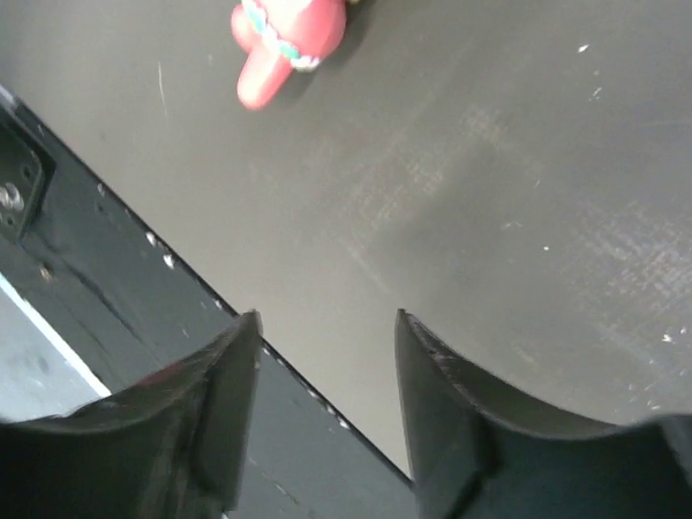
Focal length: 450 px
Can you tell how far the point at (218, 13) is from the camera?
The point at (218, 13) is at a depth of 20.8 centimetres.
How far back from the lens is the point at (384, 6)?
The point at (384, 6) has a depth from the camera of 18.0 centimetres.
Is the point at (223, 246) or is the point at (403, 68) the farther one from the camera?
Of the point at (223, 246) and the point at (403, 68), the camera is farther from the point at (223, 246).
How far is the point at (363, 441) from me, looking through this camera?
Seen from the camera, the point at (363, 441) lies at a depth of 23.4 centimetres.
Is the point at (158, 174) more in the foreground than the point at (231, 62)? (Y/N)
N
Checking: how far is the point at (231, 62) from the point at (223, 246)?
The direct distance between the point at (231, 62) and the point at (223, 246) works out to 9.1 centimetres.
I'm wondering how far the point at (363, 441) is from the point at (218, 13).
Going straight from the point at (218, 13) to the point at (363, 441) covers 22.2 centimetres.
